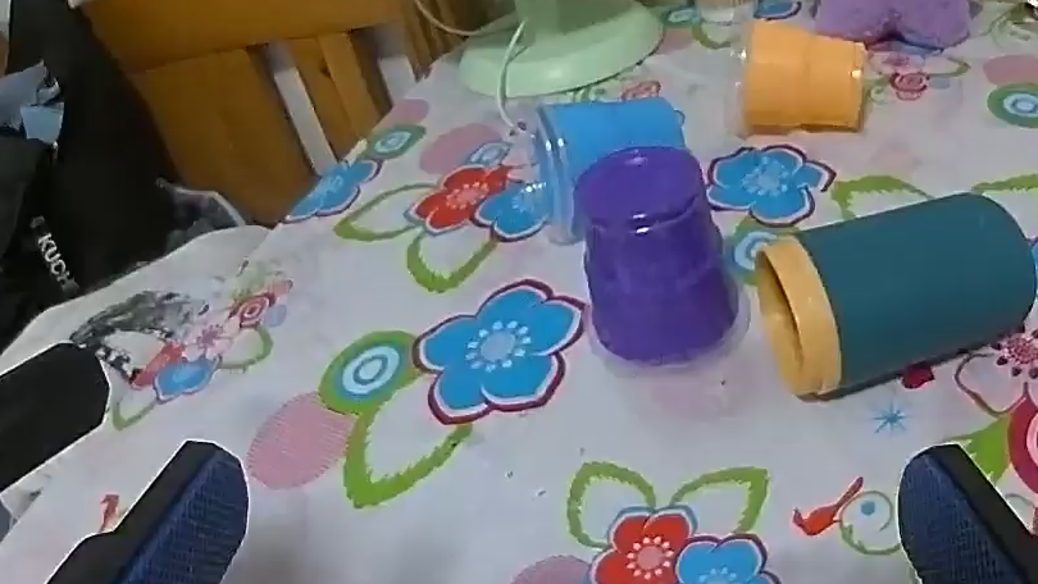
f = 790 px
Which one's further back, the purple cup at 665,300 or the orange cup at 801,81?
orange cup

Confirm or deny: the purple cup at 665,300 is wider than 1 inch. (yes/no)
Yes

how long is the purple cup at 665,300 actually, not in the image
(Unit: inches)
3.6

